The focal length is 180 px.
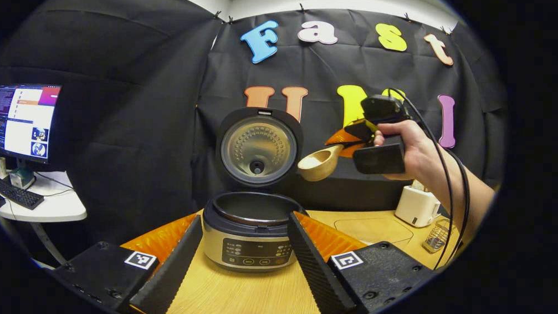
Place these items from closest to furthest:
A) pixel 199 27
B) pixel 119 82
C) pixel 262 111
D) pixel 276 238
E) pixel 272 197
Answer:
1. pixel 276 238
2. pixel 262 111
3. pixel 272 197
4. pixel 119 82
5. pixel 199 27

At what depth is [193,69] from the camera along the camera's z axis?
31.08 inches

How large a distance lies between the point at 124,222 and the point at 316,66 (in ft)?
4.302

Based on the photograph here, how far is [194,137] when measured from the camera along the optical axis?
0.829m

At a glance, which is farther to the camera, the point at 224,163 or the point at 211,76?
the point at 211,76

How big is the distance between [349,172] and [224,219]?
1.930 ft

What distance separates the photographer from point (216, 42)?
894mm

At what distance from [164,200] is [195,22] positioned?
1.247m

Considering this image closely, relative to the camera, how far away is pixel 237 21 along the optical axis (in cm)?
91.0

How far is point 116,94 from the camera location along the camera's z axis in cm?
48.2

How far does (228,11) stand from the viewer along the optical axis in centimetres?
92.1

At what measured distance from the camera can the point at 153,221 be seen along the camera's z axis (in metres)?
0.687

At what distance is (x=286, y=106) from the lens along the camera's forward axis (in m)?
0.784

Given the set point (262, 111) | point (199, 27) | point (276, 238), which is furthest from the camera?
point (199, 27)

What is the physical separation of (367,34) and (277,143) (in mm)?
891

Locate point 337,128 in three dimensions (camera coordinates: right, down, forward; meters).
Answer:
(0.255, -0.130, 0.715)

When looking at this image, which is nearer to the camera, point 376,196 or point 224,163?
point 224,163

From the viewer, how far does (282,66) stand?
2.637ft

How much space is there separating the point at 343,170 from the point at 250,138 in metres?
0.468

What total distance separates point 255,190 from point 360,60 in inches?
31.88

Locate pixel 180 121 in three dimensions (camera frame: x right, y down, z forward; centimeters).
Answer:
(-49.4, -19.8, 76.7)

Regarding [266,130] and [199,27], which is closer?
[266,130]

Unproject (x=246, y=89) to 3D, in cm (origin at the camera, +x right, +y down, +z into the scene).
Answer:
(-16.1, -39.6, 83.7)
